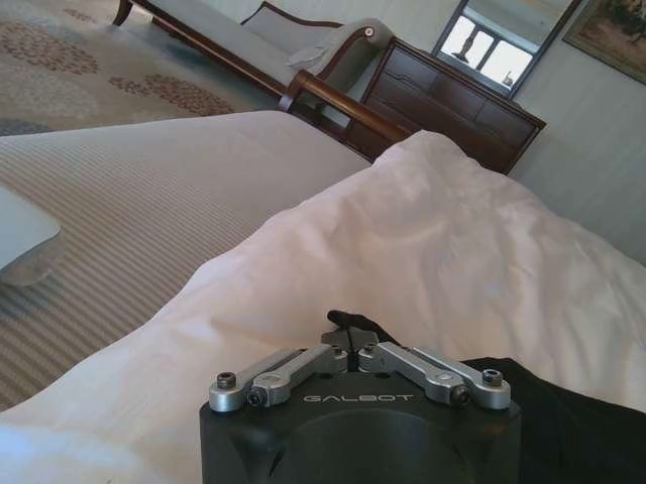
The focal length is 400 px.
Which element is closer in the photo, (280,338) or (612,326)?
(280,338)

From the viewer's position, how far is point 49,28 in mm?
2270

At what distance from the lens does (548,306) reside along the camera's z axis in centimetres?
50.4

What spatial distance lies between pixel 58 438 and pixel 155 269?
14.77 inches

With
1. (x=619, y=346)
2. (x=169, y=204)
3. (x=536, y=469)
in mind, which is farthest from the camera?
(x=169, y=204)

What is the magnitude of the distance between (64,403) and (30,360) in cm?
23.5

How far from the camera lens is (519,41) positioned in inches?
111.31

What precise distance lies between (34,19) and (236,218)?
2546 millimetres

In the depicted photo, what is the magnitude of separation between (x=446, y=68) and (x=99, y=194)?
2.61 m

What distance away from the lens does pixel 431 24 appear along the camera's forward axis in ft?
9.76

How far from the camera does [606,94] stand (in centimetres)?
278.9

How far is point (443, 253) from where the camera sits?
46.4 centimetres

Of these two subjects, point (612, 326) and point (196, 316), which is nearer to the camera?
point (196, 316)

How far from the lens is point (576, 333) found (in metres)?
0.48

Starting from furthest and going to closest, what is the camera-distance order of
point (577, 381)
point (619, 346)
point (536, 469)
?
point (619, 346)
point (577, 381)
point (536, 469)

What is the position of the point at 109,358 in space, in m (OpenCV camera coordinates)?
(-0.096, 0.050, 0.176)

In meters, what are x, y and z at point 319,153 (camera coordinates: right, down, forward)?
(-0.017, -0.278, 1.186)

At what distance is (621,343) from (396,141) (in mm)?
1048

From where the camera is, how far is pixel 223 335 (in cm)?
18.1

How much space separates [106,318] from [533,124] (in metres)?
2.82

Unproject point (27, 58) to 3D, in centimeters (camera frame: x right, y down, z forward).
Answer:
(-138.8, -87.8, 183.9)

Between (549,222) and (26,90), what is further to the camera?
(26,90)

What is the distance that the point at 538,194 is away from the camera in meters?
3.14
